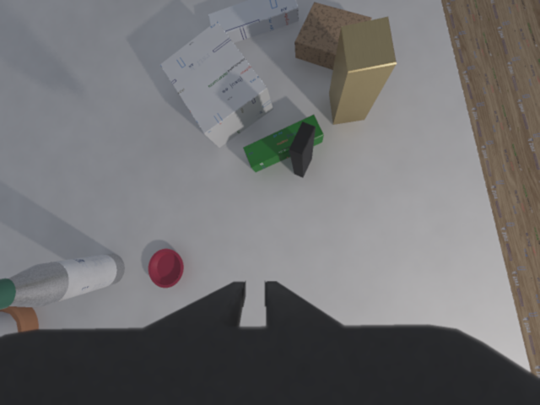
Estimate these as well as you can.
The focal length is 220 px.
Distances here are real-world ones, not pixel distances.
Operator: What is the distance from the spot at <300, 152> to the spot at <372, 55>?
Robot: Approximately 11.2 cm
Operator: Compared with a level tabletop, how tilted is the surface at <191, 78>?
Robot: Approximately 0°
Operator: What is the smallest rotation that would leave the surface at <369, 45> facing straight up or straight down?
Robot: Approximately 0°
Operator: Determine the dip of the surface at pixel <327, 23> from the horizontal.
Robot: Approximately 0°
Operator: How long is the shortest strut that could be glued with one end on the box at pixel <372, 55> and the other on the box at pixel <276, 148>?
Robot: Approximately 2.4 cm
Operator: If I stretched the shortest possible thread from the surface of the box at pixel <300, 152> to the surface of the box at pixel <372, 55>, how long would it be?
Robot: Approximately 5.8 cm
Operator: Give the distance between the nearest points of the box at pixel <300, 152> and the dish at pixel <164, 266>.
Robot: Approximately 20.5 cm
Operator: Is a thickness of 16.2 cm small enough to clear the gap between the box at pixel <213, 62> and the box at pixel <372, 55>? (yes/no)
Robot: No
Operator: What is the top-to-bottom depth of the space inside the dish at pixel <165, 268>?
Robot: Approximately 0.9 cm
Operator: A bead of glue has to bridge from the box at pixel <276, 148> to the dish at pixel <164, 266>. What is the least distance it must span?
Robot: Approximately 16.5 cm
